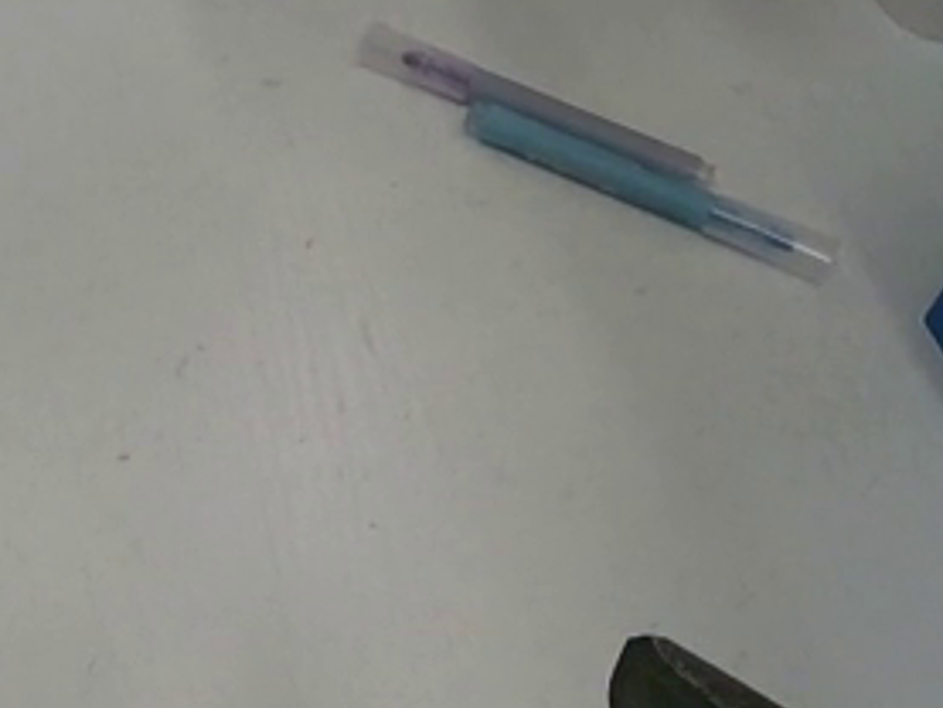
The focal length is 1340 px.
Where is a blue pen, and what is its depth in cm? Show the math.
Pixel: (515, 134)
Edge pixels: (472, 113), (833, 265)
Size in the image = sqrt((833 - 472)^2 + (265 - 113)^2) = 392 px
Real size ≈ 11.7 cm
Depth = focal length * real size / size in the image = 1340 * 11.7 / 392 = 40.0 cm
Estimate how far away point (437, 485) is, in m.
0.365
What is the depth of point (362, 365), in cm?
38.4
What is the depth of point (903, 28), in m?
0.437
